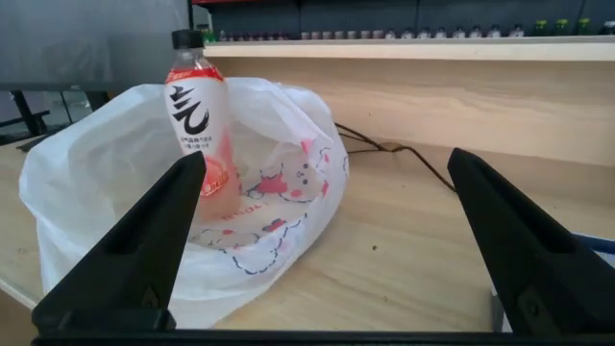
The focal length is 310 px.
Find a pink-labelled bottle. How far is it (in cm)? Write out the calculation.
Location: (197, 100)
Edges: (185, 30), (217, 218)
Size in pixels = sqrt((217 - 185)^2 + (218 - 30)^2) = 191 px
Actual size: about 20.6 cm
Distance from the camera = focal length * actual size / size in pixels = 310 * 20.6 / 191 = 33.4 cm
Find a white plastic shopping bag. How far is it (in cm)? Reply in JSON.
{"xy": [94, 166], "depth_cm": 31.2}
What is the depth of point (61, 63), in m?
0.626
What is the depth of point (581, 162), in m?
0.452
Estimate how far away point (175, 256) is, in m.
0.092
